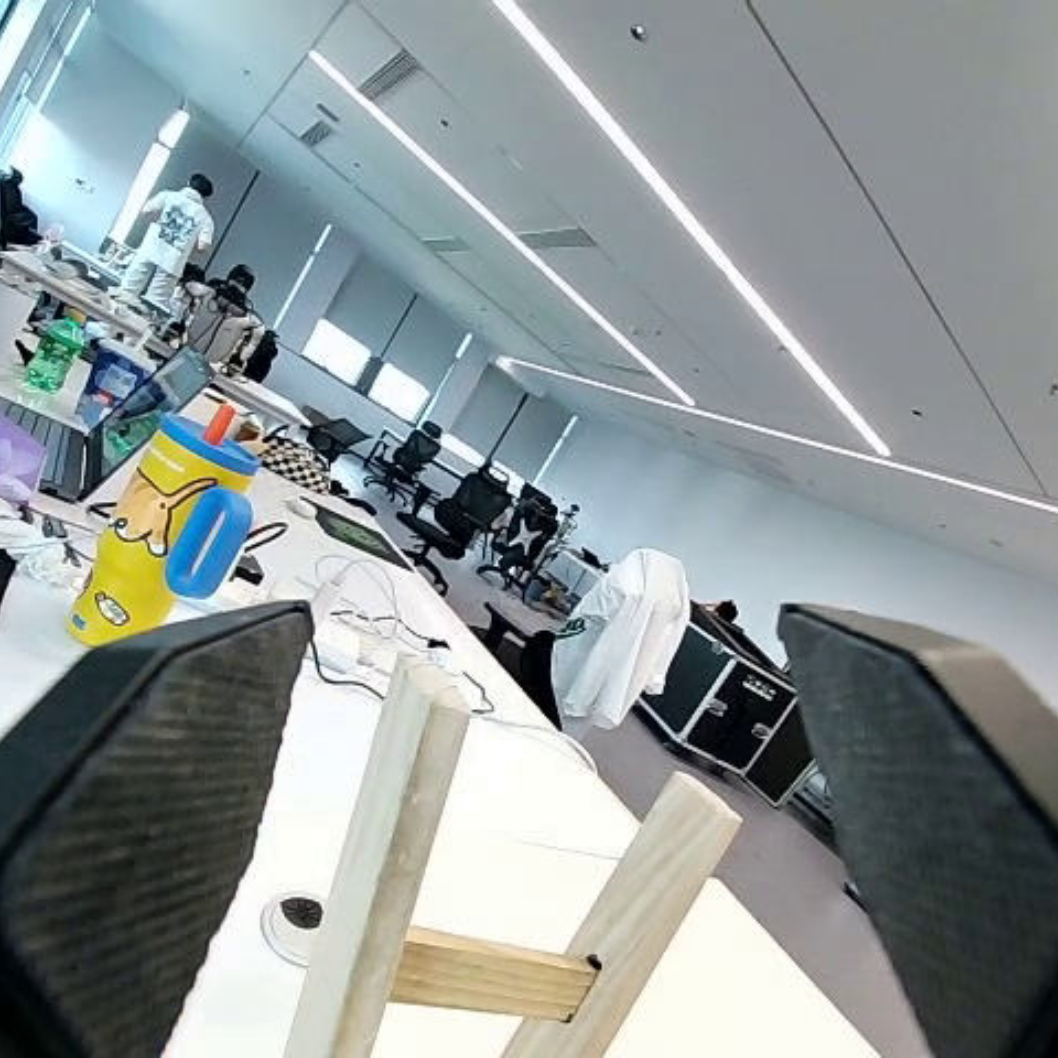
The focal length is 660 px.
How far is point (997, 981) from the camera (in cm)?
5.5
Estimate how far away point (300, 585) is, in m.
1.052
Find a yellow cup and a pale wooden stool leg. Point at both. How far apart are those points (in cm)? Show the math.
Yellow cup: at (181, 519), depth ≈ 56.5 cm
Pale wooden stool leg: at (633, 924), depth ≈ 26.0 cm
Difference across the image ≈ 38.5 cm
Depth difference = 56.5 − 26.0 = 30.5 cm
Distance = √(difference across the image² + depth difference²) = √(38.5² + 30.5²) = 49.1 cm
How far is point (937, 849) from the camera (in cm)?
6.3
